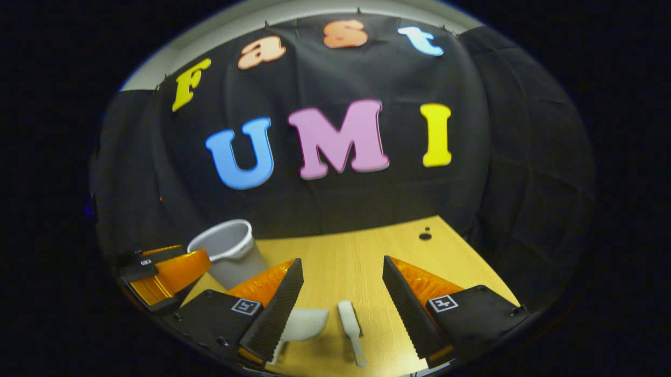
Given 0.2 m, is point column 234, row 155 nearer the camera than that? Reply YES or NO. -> NO
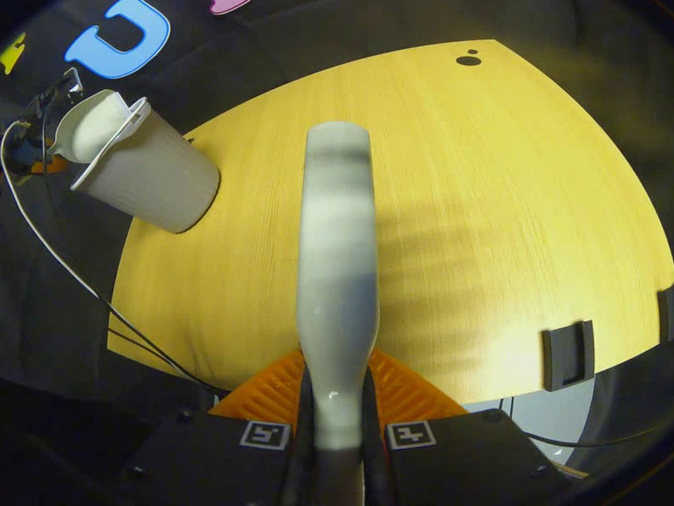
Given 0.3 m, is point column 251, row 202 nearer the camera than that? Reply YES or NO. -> NO
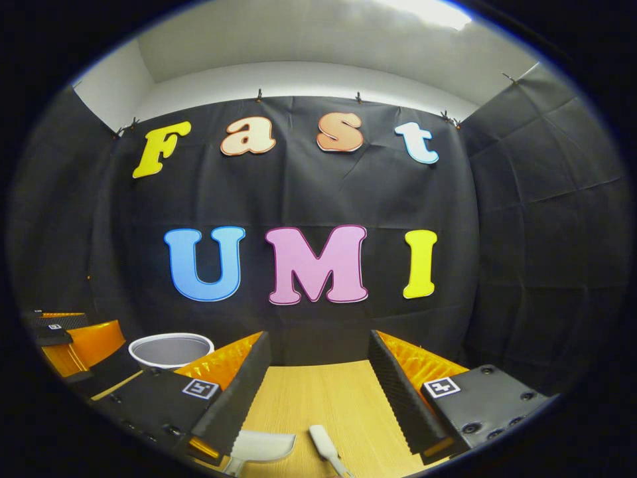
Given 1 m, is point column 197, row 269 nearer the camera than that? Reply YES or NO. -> YES
